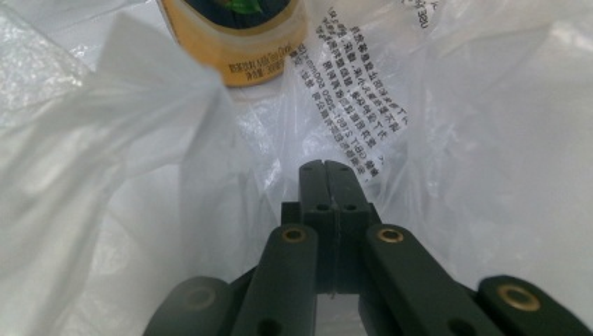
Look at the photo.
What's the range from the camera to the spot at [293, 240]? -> Around 73 millimetres.
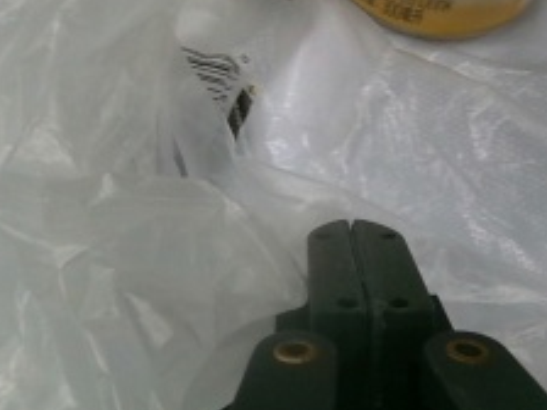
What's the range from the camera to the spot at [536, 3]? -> Around 148 millimetres.
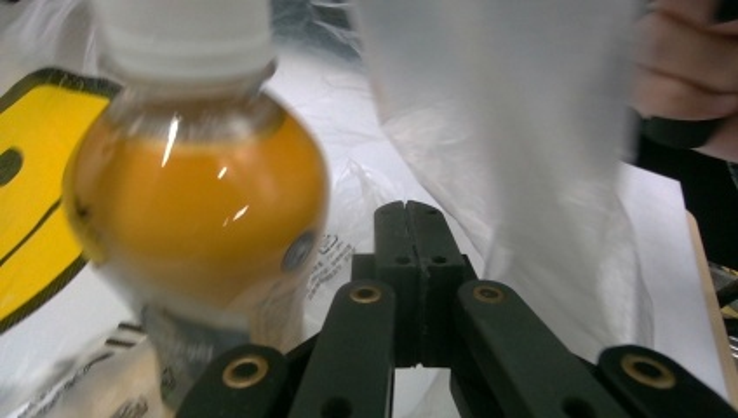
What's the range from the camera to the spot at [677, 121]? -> Around 156 millimetres.
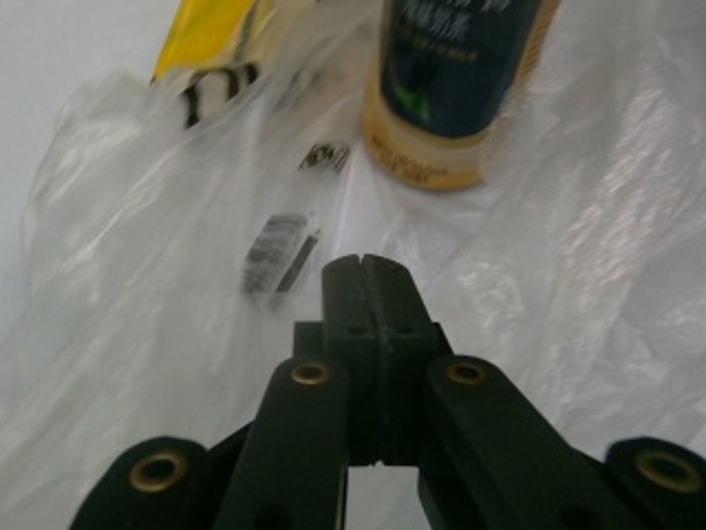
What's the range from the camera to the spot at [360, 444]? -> Around 81 millimetres.
